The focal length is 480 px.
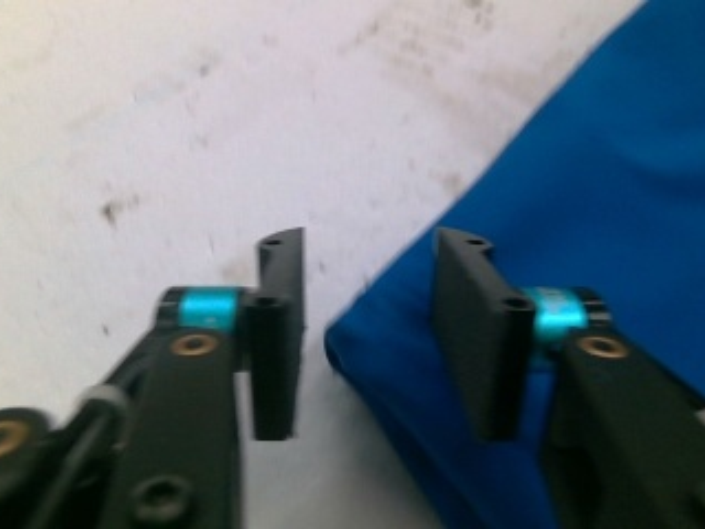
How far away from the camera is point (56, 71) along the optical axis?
0.645 ft

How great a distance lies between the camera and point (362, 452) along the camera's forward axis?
0.116 m

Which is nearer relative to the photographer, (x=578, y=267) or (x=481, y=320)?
(x=481, y=320)

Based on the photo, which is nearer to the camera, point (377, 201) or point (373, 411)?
point (373, 411)

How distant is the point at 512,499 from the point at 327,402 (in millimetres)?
48

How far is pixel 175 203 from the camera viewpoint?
6.21 inches

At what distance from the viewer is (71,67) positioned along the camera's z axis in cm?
19.8

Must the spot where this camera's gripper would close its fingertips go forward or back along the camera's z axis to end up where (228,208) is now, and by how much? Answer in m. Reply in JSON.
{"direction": "forward", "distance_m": 0.045}

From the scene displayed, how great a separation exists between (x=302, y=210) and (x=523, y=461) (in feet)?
0.317

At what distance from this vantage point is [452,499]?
94 millimetres

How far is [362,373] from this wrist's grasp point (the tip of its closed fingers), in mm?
23

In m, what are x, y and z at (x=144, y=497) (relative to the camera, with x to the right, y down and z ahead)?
(-0.020, 0.022, 0.045)

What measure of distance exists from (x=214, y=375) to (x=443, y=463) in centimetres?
5.6

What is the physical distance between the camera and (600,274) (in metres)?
0.135

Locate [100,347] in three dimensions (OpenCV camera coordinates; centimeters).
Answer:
(-7.1, 2.3, 13.0)

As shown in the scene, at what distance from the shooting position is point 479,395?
8.2 cm

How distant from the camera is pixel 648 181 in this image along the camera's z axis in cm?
15.6

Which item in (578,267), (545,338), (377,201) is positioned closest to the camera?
(545,338)

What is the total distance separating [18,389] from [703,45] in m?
0.268

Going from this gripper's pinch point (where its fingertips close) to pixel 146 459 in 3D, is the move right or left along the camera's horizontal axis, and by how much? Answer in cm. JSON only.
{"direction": "left", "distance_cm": 2.6}

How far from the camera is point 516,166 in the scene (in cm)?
15.7

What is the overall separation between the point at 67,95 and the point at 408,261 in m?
0.159

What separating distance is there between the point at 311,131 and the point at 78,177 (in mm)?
85

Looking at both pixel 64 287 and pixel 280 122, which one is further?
pixel 280 122

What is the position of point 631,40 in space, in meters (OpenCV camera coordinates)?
(0.111, -0.089, 0.195)

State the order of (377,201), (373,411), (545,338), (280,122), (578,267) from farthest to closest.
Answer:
(280,122) > (377,201) > (578,267) > (373,411) > (545,338)

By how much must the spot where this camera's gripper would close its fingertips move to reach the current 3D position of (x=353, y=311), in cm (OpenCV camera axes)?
(-0.4, 1.0, 0.5)
